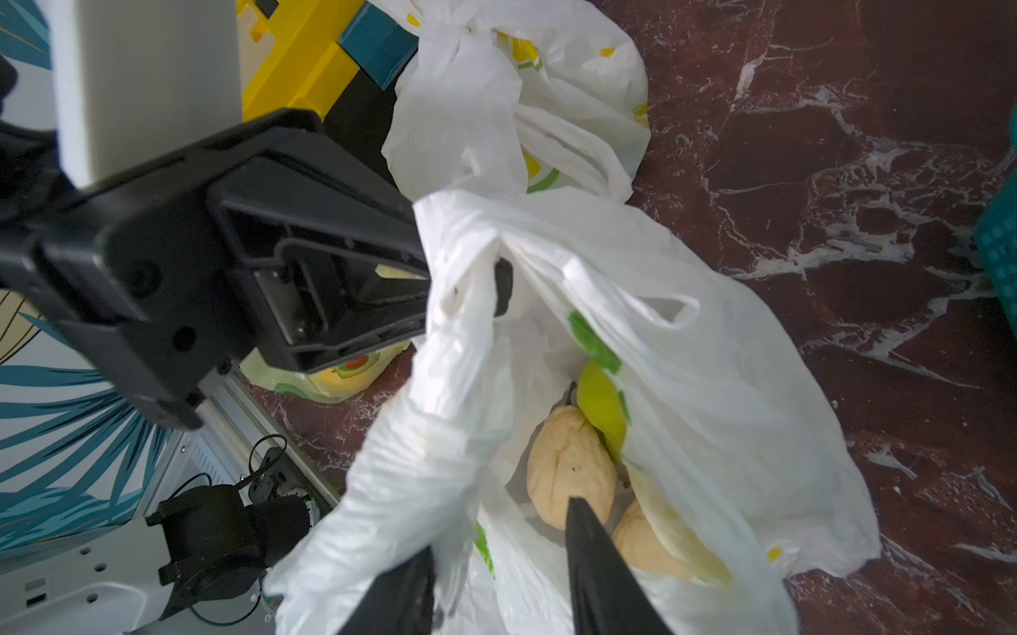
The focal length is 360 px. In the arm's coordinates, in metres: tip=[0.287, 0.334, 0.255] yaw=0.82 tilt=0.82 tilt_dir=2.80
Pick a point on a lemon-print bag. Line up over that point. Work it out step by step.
Lemon-print bag: pixel (520, 87)
Spot straight below the gripper: (502, 516)
Offset right in the image ≈ -0.024 m (measured parallel to the ground, though from here the point appears right of the landing spot)
Offset up in the image ≈ 0.220 m
Image right, in the arm's axes = (cos(yaw), sin(yaw)) = (cos(0.82), sin(0.82)) = (0.682, 0.731)
Image up, in the arm's axes = (-sin(yaw), cos(yaw)) = (-0.731, 0.682)
Move = offset right × image right + offset up × image up = -0.024 × (0.682, 0.731) + 0.220 × (-0.731, 0.682) = (-0.177, 0.132) m
Target = tip + move = (0.287, 0.334) + (-0.177, 0.132) = (0.110, 0.466) m
Distance to move = √((-0.177)² + 0.132²) = 0.221 m
Lined up to begin with (within 0.02 m)? 0.221 ≥ 0.02, so no
